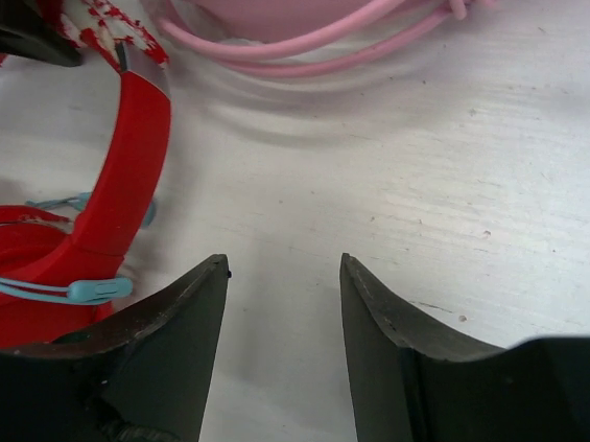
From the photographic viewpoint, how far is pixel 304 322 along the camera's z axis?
6.82 inches

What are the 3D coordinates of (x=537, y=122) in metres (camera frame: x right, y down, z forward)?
(0.096, -0.039, 0.160)

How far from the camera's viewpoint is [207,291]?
11.9 centimetres

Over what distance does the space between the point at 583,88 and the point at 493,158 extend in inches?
1.70

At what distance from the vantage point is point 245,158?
0.19 meters

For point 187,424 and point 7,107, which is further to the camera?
point 7,107

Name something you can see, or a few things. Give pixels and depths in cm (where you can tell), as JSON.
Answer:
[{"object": "red headband", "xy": [133, 162], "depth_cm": 15.1}, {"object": "thin pale-blue cable", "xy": [71, 289]}]

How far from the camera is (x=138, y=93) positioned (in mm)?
151

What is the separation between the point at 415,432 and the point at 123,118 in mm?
135

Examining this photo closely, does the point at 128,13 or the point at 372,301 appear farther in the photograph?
the point at 128,13

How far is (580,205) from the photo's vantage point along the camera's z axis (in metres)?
0.15

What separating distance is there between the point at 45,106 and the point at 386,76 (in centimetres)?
18.1

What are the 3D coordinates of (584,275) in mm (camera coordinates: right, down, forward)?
(108, 20, 149)

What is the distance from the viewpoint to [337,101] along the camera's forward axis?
0.18 meters

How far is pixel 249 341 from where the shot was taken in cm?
17.8

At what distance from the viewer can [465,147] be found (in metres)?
0.17

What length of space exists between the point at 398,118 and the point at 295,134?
4.6cm

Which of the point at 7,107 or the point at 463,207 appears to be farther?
the point at 7,107
